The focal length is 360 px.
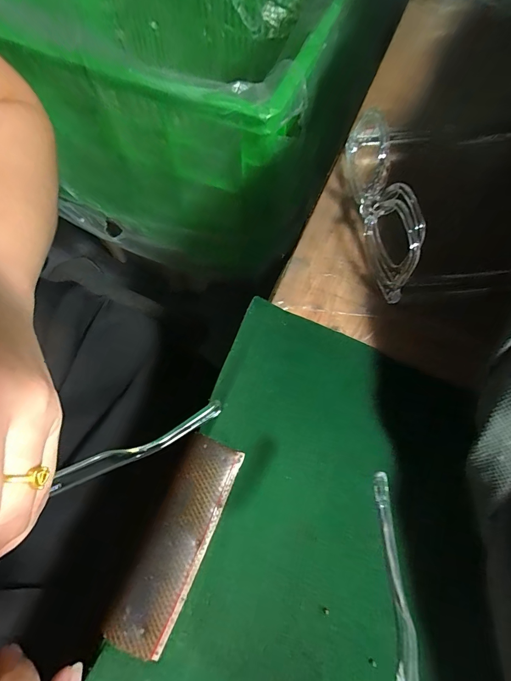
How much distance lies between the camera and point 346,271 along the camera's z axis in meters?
0.287

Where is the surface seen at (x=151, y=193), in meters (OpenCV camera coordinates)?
(-0.183, -0.258, 0.637)

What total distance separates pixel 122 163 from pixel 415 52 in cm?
45.4

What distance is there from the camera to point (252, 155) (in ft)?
1.619

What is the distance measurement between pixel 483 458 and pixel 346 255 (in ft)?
0.568

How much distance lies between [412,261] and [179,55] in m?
0.811

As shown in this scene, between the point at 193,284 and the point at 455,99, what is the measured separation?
539 millimetres

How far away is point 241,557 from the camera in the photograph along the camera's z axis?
0.216 metres

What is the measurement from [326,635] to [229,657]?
5.6 cm

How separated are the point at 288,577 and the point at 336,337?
0.158m

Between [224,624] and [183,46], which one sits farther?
[183,46]

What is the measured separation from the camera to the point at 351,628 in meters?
0.205

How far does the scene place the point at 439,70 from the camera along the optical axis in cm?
45.9

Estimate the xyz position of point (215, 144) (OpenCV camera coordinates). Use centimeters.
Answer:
(-5.3, -26.5, 49.0)

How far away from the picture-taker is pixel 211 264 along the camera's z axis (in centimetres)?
69.4

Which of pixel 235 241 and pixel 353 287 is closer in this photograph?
pixel 353 287

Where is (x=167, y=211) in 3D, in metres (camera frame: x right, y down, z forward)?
(-0.159, -0.234, 0.656)

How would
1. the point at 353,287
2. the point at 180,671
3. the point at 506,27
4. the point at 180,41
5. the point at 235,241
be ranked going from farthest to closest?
the point at 180,41, the point at 235,241, the point at 506,27, the point at 353,287, the point at 180,671

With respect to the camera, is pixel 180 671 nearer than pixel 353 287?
Yes

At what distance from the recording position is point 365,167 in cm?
31.7

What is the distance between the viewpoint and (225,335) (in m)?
0.813

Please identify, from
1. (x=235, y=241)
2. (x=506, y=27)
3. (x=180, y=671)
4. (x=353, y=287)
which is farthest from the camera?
(x=235, y=241)

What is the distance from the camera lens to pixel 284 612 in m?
0.207
